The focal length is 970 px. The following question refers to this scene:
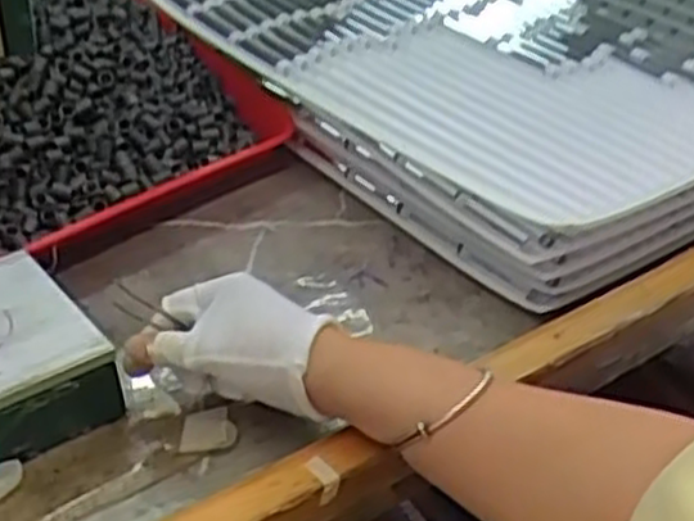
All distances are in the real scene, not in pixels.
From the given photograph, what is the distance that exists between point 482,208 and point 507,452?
0.222 m

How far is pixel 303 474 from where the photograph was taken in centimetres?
50.7

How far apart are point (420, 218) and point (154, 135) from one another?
211 millimetres

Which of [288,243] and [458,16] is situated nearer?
[288,243]

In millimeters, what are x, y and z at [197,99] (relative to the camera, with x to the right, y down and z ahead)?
(-123, -132, 801)

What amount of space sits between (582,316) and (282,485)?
0.808ft

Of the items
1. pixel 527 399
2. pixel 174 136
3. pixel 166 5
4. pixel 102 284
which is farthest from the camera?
pixel 166 5

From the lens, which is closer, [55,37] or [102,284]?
[102,284]

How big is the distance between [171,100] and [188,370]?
31.6 centimetres

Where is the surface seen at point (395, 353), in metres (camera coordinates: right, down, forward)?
(0.026, 0.050, 0.520)

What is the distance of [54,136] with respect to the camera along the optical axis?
28.38 inches

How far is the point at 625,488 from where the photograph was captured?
47.9cm

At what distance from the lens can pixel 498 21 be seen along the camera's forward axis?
888mm

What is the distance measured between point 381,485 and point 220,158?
0.322 metres

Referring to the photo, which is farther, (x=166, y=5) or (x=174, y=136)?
(x=166, y=5)

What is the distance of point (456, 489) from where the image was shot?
1.614 feet

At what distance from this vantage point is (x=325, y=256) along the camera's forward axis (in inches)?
28.08

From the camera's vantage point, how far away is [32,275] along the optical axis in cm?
60.6

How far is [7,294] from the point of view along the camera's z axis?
58.2cm

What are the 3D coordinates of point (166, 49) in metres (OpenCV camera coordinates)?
(-0.152, -0.177, 0.823)

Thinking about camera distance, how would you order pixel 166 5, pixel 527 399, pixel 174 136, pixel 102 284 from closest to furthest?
1. pixel 527 399
2. pixel 102 284
3. pixel 174 136
4. pixel 166 5

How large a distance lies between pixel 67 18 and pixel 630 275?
0.493m

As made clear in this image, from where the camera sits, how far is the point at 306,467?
0.510 m
